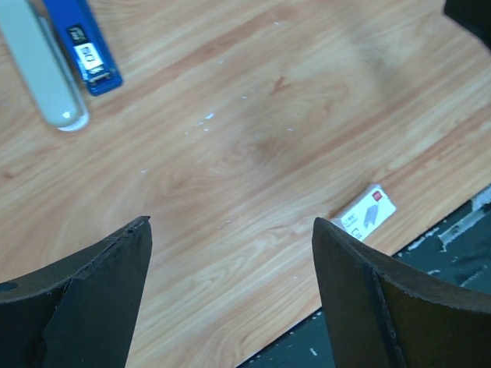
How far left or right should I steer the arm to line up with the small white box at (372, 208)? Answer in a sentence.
The sideways correction needed to align the end effector with the small white box at (372, 208) is 0.130 metres to the right.
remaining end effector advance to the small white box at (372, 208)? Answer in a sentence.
The forward distance from the fingertips along the tool axis to the small white box at (372, 208) is 0.101 metres.
